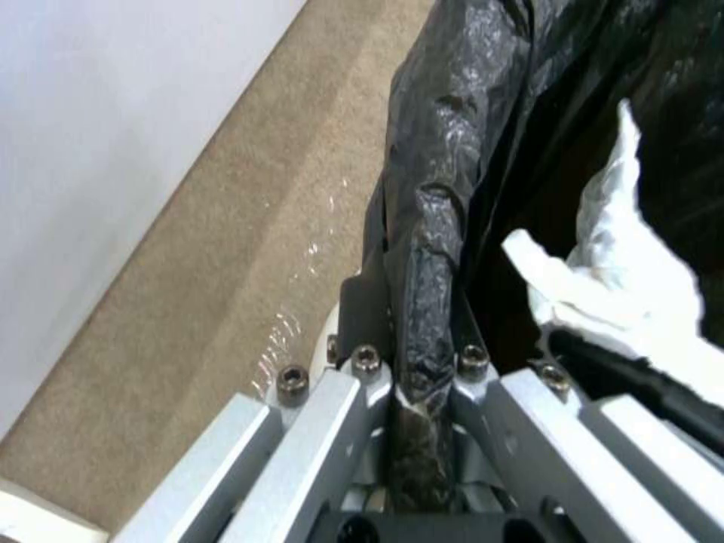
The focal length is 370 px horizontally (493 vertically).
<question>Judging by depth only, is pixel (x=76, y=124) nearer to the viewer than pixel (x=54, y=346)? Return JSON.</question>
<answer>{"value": true}</answer>
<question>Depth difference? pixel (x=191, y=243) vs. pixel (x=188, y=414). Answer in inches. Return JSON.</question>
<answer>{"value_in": 3.0}</answer>
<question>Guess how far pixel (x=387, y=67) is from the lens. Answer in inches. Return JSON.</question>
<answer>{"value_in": 29.9}</answer>
